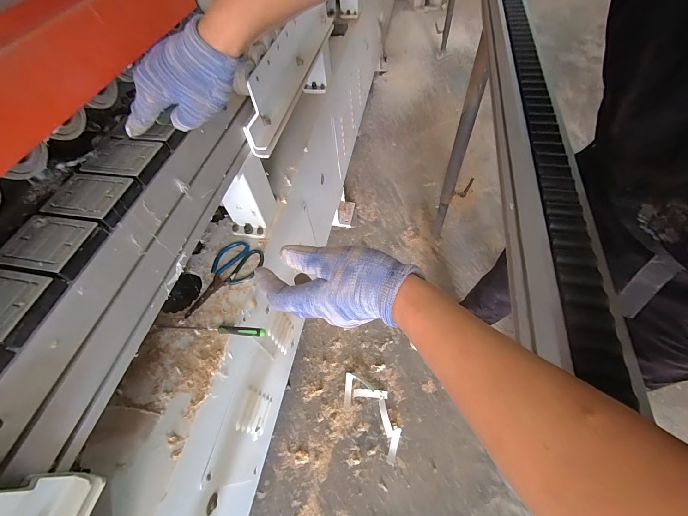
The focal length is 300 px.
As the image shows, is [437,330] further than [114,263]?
No

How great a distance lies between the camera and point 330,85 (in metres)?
1.02

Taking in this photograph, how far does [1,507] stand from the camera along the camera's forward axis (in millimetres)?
216

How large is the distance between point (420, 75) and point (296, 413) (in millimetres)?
2106

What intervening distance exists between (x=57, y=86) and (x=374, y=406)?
107.1 cm

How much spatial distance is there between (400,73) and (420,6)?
467 mm

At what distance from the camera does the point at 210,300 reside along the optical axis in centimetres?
60.6

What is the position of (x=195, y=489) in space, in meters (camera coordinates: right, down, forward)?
(-0.258, 0.402, 0.523)

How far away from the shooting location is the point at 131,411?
49.9 centimetres

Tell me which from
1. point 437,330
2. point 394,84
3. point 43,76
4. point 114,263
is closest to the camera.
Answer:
point 437,330

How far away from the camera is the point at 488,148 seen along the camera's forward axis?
1655mm

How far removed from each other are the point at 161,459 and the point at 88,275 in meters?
0.34

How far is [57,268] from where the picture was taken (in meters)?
0.28

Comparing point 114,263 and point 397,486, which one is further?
point 397,486

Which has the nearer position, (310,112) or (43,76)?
(43,76)

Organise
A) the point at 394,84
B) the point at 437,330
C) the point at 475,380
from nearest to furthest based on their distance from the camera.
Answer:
the point at 475,380
the point at 437,330
the point at 394,84

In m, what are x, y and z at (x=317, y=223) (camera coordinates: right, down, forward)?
(-0.108, -0.143, 1.249)

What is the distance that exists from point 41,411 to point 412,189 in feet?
4.90

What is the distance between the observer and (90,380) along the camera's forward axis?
0.32 m

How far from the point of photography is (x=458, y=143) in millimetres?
888

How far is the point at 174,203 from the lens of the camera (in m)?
0.40

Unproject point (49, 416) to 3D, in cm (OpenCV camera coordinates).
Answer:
(-27.8, 14.9, 28.4)

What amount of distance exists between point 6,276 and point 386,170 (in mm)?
1514
